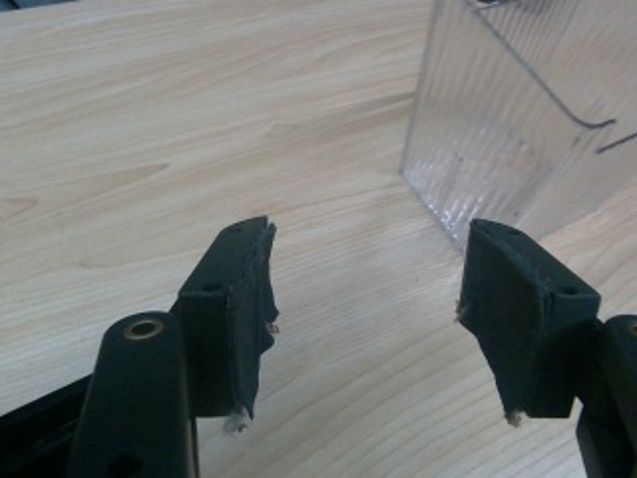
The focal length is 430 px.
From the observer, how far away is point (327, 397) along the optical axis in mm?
192

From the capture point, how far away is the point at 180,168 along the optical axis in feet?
0.850

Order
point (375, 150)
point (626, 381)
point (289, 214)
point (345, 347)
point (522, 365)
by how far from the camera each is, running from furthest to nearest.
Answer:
point (375, 150) > point (289, 214) > point (345, 347) > point (522, 365) > point (626, 381)

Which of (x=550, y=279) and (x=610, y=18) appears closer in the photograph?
(x=550, y=279)

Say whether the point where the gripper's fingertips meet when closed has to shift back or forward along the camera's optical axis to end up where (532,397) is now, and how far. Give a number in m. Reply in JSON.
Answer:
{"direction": "back", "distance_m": 0.035}

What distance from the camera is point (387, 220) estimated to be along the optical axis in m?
0.246

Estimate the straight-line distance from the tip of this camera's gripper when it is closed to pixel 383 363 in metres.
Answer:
0.104

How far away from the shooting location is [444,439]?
185 millimetres

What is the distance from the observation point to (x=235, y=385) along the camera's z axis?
3.07 inches

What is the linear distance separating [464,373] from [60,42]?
0.347 metres

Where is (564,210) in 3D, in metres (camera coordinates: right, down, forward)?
(0.124, -0.014, 0.214)

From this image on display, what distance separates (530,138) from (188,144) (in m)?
0.195

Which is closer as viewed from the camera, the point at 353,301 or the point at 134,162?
the point at 353,301

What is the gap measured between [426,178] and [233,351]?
7.30 inches

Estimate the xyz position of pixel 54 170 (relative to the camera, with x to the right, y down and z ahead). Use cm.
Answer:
(-15.3, -4.0, 25.3)

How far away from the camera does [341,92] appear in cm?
30.3

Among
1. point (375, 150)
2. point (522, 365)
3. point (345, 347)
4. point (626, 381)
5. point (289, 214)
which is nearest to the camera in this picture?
point (626, 381)

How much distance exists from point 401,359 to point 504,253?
0.128 metres

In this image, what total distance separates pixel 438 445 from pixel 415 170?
141 millimetres

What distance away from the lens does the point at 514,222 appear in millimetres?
191

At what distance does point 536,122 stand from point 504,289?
0.097 meters

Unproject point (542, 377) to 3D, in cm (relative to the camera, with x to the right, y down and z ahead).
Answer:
(4.0, 2.5, 7.7)

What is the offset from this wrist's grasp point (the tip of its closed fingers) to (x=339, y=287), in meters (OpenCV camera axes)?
(-0.001, 0.017, 0.109)

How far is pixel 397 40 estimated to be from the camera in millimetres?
340

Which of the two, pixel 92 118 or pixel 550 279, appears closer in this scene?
pixel 550 279

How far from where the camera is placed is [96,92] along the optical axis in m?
0.289

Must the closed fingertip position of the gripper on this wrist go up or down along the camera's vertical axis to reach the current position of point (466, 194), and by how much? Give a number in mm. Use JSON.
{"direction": "up", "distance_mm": 30}
